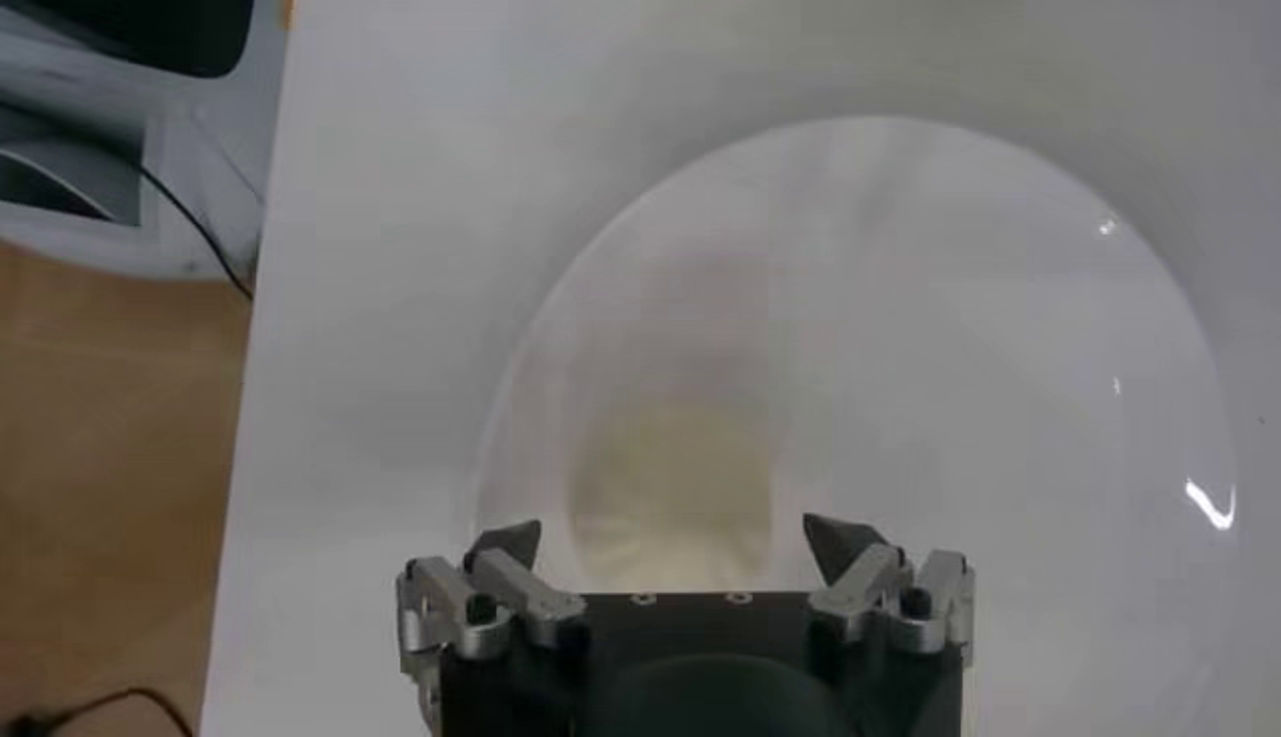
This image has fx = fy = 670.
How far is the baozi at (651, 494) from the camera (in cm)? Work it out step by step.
Real size: about 7.9 cm
Opposite edges: (571, 494), (769, 494)
Size in pixels = 769 - 571 = 198 px
Depth = focal length * real size / size in pixels = 670 * 7.9 / 198 = 26.7 cm
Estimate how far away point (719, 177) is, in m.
0.242
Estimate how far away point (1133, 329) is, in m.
0.272
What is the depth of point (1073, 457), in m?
0.286
